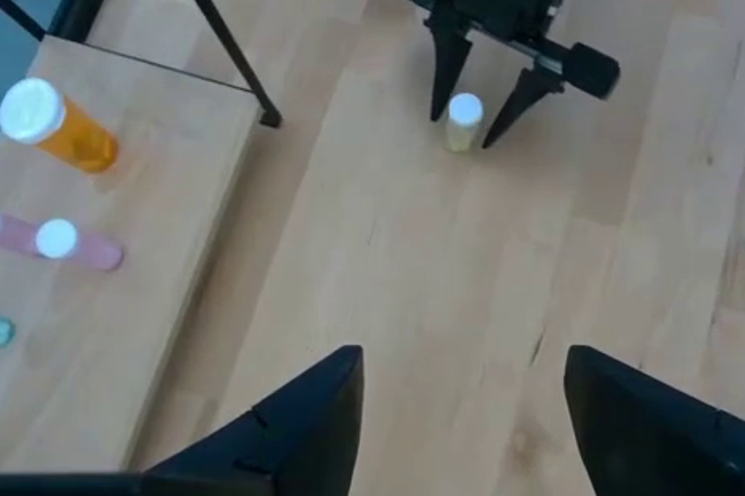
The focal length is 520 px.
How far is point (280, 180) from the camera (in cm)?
46.2
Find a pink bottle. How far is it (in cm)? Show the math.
Pixel: (63, 244)
Edge pixels: (37, 232), (121, 260)
Apparent size = √((121 - 37)² + (260 - 232)²) = 89 px
Actual size ≈ 6.1 cm
Distance from the camera = focal length × actual size / apparent size = 520 × 6.1 / 89 = 35.6 cm
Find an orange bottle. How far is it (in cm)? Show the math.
Pixel: (45, 121)
Edge pixels: (48, 151), (73, 101)
Apparent size = √((73 - 48)² + (151 - 101)²) = 56 px
Actual size ≈ 4.0 cm
Distance from the camera = focal length × actual size / apparent size = 520 × 4.0 / 56 = 37.1 cm
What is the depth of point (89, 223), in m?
0.409
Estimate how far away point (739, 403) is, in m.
0.434
